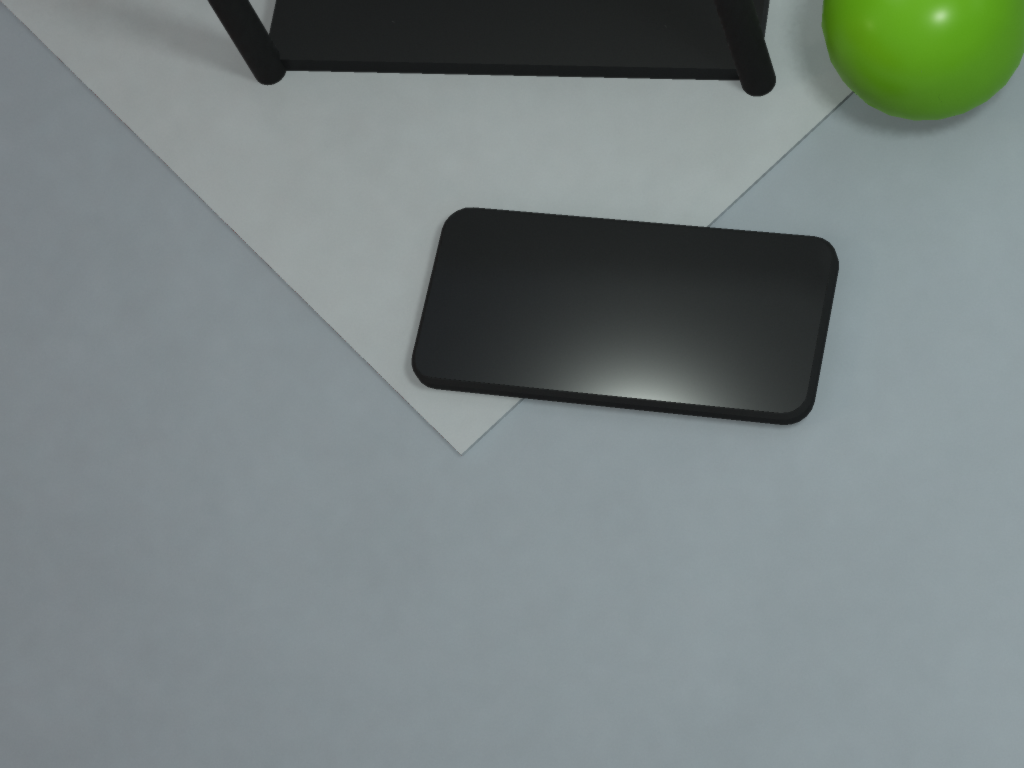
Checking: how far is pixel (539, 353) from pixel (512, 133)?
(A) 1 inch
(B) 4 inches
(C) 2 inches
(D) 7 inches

B

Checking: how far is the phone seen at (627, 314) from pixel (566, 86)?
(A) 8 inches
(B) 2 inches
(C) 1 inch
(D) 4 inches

D

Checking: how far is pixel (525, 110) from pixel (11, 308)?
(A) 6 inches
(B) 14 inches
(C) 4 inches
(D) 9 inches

D

